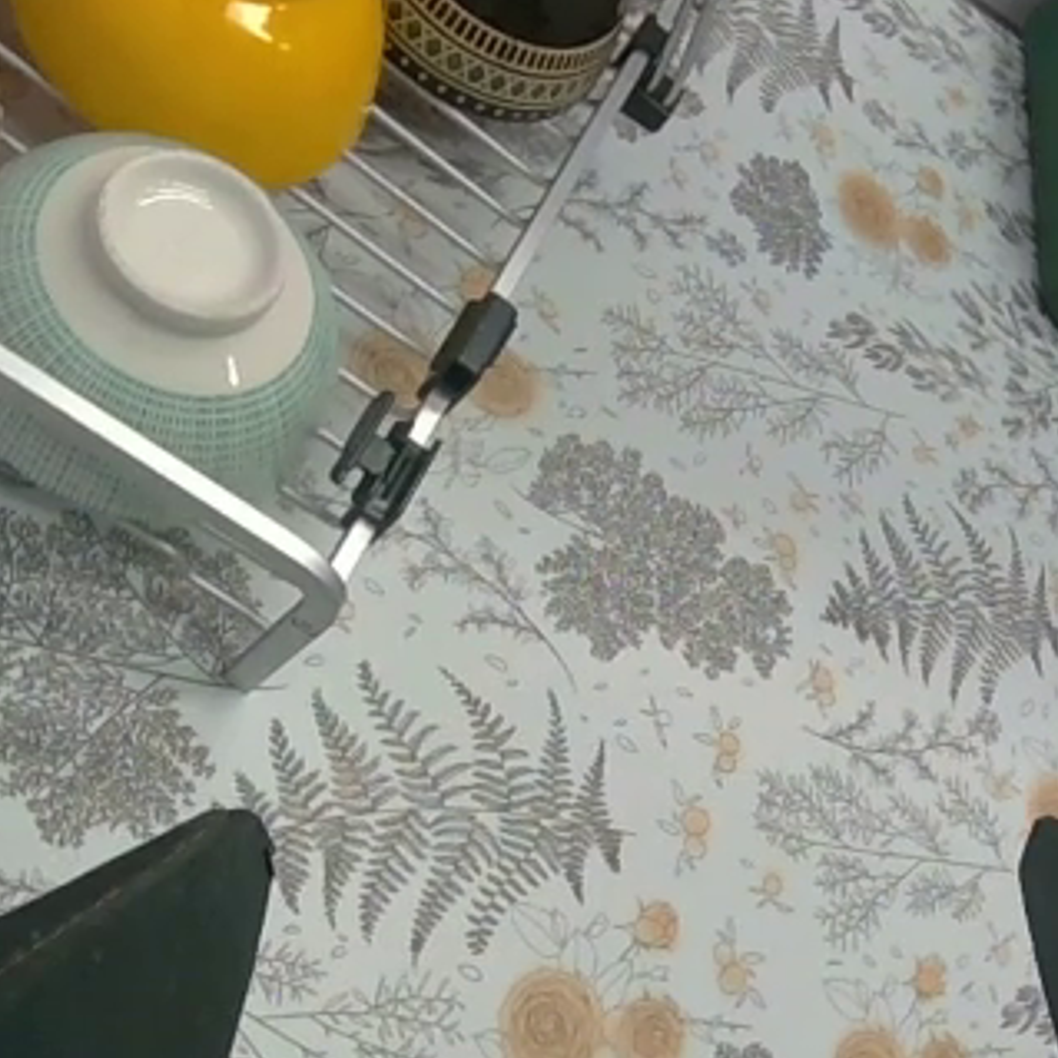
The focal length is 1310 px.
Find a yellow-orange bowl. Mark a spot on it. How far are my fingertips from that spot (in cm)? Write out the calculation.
Where the fingertips would meet: pixel (641, 843), depth ≈ 14.9 cm
Yellow-orange bowl: pixel (203, 11), depth ≈ 35.6 cm
Ahead = object depth - fingertip depth = 35.6 - 14.9 = 20.7 cm
Right of the fingertips ≈ -12.3 cm
Down from the fingertips ≈ -20.4 cm
Total distance = √(ahead² + right² + down²) = √(20.7² + (-12.3)² + (-20.4)²) = 31.6 cm
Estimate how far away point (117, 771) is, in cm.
38.6
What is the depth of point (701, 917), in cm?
49.2
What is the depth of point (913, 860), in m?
0.559
